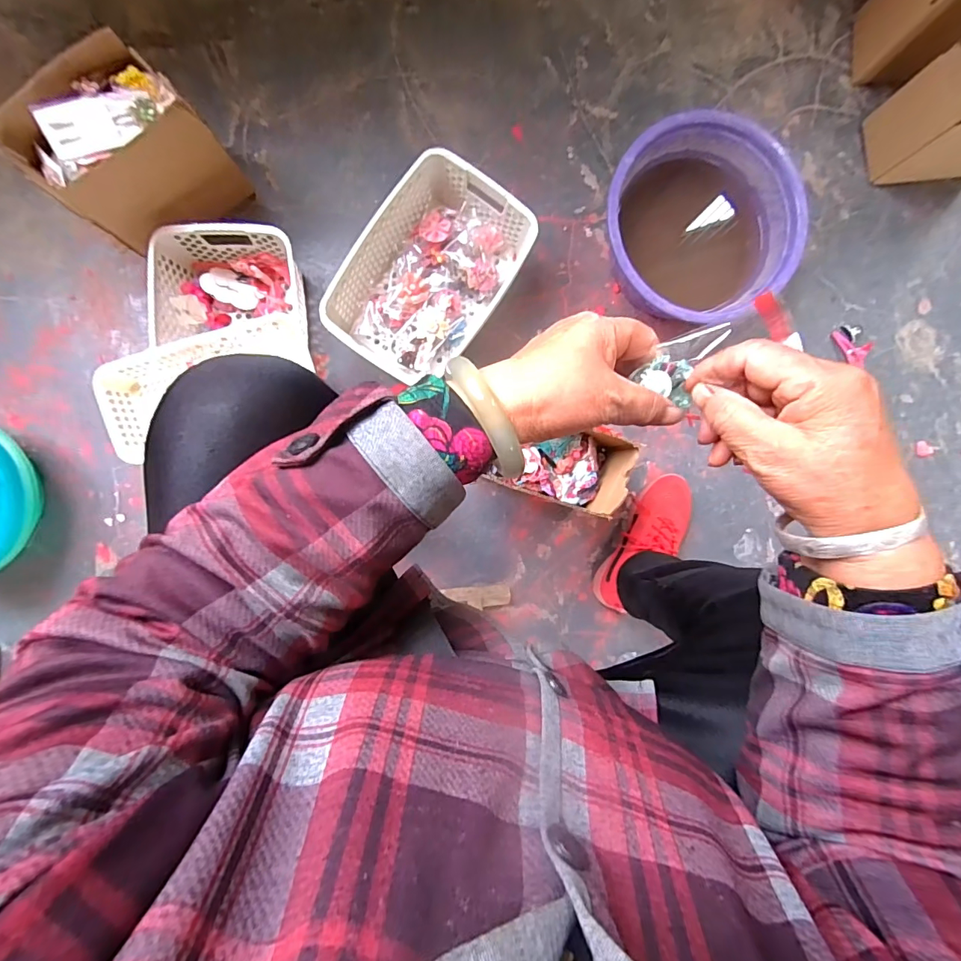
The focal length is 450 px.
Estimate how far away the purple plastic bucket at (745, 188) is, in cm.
70.1
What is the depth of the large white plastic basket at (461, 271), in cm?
67.4
